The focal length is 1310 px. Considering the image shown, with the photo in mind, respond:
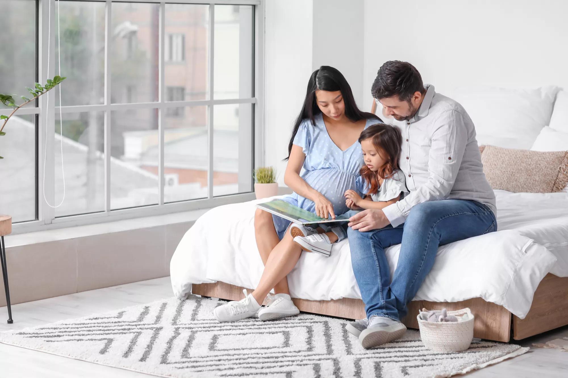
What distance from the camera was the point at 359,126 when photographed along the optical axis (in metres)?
5.57

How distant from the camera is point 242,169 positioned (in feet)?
29.2

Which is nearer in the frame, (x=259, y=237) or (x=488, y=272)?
(x=488, y=272)

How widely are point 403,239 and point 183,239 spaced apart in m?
1.71

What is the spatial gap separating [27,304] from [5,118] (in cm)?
97

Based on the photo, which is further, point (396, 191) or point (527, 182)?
point (527, 182)

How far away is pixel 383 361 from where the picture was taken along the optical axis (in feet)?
14.4

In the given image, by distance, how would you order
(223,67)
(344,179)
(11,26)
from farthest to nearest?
(223,67), (11,26), (344,179)

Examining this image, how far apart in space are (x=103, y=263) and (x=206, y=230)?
38.5 inches

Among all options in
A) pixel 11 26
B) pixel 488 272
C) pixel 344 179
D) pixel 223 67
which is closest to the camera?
pixel 488 272

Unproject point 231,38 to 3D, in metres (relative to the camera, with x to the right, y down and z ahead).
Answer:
(-0.35, -0.98, 8.56)

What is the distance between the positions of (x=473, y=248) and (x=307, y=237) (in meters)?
0.75

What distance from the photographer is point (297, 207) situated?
550cm

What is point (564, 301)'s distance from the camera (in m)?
5.07

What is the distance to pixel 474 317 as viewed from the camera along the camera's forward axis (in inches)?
190

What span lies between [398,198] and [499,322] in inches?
29.2

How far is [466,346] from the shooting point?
461 centimetres

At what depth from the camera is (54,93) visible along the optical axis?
6813 mm

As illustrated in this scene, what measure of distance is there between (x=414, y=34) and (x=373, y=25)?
0.45 m

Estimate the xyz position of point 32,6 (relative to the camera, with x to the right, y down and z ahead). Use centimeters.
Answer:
(-128, -93, 664)

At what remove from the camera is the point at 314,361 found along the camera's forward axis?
14.5ft

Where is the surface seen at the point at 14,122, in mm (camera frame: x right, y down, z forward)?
(-1359, -333, 6580)

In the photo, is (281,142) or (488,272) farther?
(281,142)
